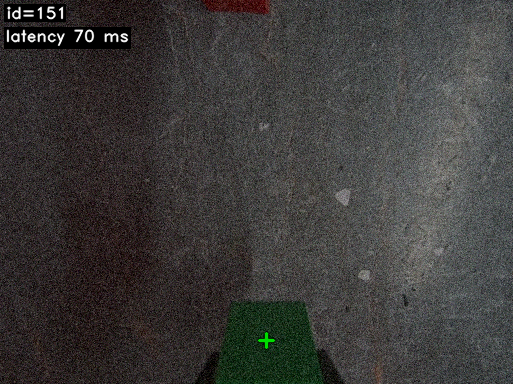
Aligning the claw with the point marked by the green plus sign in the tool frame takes 0.000 m to the left and 0.016 m up.
